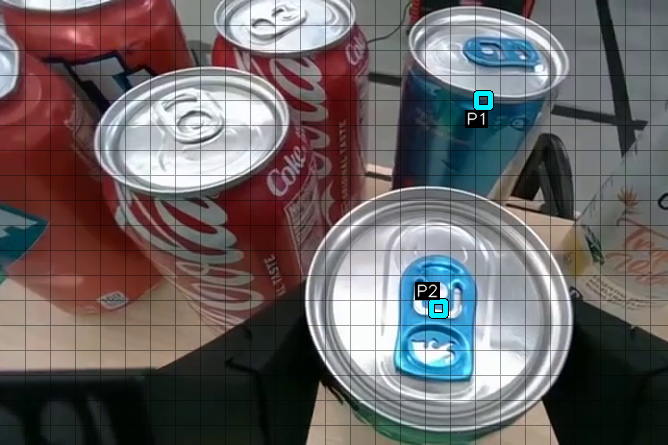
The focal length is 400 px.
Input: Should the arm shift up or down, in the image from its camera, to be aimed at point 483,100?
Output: Up.
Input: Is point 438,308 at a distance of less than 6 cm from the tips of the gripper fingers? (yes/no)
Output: Yes.
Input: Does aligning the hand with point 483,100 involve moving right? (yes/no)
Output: Yes.
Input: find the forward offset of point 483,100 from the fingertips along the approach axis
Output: 2.8 cm.
